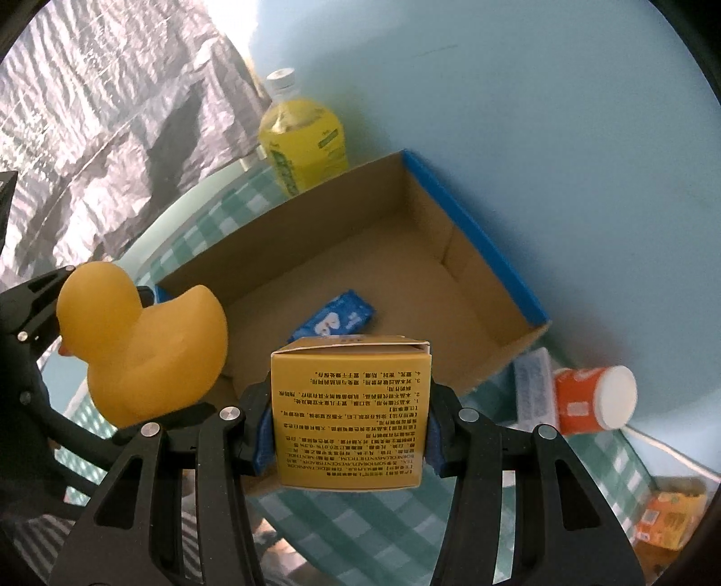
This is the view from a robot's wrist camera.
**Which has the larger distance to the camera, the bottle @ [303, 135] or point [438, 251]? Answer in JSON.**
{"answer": "point [438, 251]"}

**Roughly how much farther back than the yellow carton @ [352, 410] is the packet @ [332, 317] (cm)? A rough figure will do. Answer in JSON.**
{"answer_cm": 23}

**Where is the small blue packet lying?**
Inside the open cardboard box

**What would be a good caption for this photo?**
Gripper holding a carton over an open box

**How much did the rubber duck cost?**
The photo doesn't show what the duck cost, so I can't tell.

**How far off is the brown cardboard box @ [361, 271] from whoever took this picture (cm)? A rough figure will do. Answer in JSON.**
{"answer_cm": 34}

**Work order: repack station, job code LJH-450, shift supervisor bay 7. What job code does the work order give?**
LJH-450

